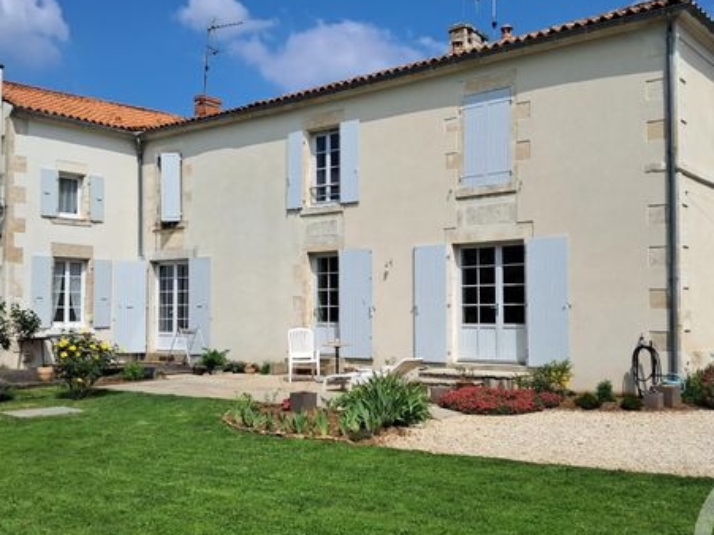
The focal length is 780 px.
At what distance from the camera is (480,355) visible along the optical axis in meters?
11.4

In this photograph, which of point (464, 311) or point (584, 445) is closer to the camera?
point (584, 445)

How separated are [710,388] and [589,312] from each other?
1.78 meters

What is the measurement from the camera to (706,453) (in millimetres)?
6433

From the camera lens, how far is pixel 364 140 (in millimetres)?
12780

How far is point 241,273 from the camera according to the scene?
47.2 feet

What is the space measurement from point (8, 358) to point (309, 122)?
710 centimetres

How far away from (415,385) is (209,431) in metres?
2.50

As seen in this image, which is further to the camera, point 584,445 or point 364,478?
point 584,445

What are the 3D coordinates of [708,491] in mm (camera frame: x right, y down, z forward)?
(2316, 1476, 5077)

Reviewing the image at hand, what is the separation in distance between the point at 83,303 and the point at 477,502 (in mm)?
12303

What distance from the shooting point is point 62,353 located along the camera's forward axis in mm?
10131

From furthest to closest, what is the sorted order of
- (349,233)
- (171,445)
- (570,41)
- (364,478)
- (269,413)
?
1. (349,233)
2. (570,41)
3. (269,413)
4. (171,445)
5. (364,478)

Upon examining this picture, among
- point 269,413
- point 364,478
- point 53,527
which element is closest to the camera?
point 53,527

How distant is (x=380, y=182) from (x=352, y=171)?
61cm

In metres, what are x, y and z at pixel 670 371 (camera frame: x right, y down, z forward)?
(3.87, 1.28, 9.54)

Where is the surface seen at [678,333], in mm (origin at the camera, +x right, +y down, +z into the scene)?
(3947, 808, 9505)

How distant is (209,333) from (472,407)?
23.2ft

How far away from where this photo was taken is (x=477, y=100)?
37.9 ft

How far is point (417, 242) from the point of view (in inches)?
473

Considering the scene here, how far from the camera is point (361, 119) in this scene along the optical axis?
12865 millimetres

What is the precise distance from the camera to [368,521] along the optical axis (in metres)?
4.42
